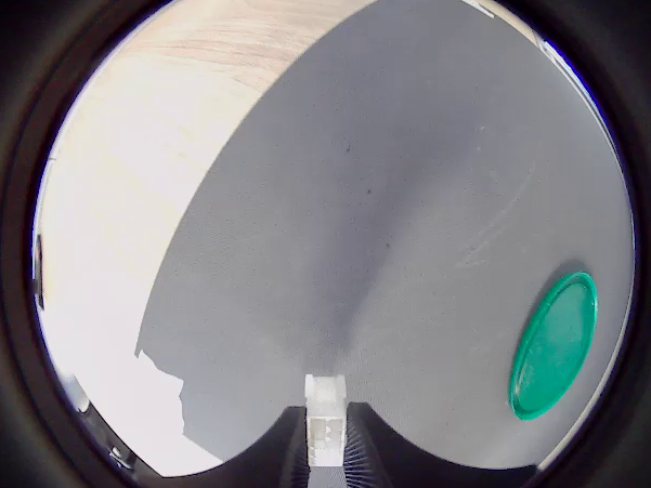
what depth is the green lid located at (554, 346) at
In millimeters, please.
96
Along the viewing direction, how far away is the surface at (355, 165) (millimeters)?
105
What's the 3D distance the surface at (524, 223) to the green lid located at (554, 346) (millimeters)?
68
